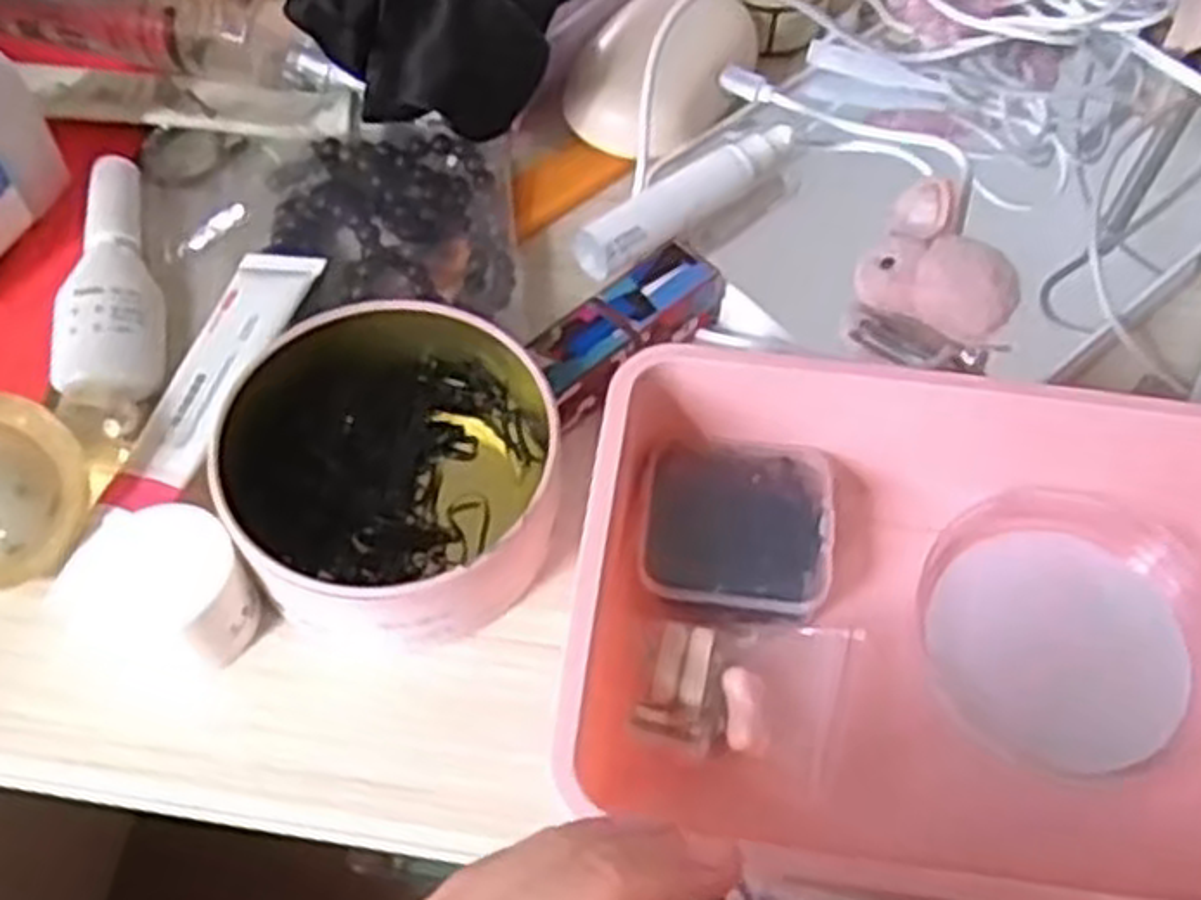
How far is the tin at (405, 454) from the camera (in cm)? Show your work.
Opposite edges: (206, 473), (559, 473)
Real size ≈ 10.5 cm
Apparent size = 559 − 206 = 353 px
Focal length ≈ 1190 px
Distance from the camera = focal length × real size ÷ apparent size = 1190 × 10.5 ÷ 353 = 35.4 cm
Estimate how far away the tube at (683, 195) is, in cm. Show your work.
Opposite edges: (578, 266), (792, 132)
Real size ≈ 8.4 cm
Apparent size = √((792 − 578)² + (266 − 132)²) = 252 px
Distance from the camera = focal length × real size ÷ apparent size = 1190 × 8.4 ÷ 252 = 39.7 cm
